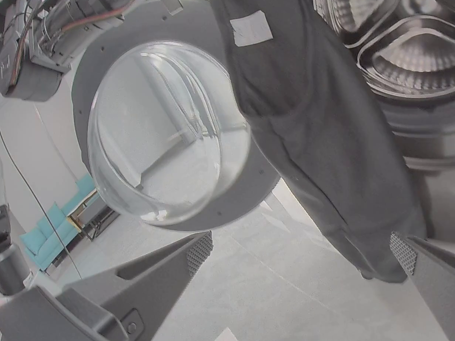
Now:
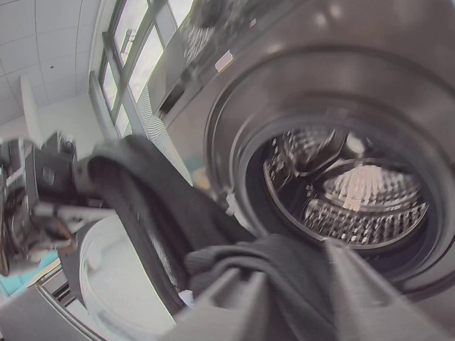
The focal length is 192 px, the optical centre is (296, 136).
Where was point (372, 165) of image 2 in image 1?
[428, 28]
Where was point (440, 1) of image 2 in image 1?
out of view
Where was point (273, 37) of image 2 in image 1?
out of view
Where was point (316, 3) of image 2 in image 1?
out of view
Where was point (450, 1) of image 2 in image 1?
out of view
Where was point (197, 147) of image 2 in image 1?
out of view
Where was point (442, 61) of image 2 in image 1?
out of view
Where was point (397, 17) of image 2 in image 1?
out of view
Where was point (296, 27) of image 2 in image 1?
out of view
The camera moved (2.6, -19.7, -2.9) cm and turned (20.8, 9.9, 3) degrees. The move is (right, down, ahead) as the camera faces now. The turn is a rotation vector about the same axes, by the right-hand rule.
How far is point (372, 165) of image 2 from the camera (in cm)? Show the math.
In image 1: (428, 28)
Lens distortion: too large to triangulate
Depth: about 51.2 cm
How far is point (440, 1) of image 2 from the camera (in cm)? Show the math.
In image 1: out of view, so can't triangulate
Depth: about 11.5 cm
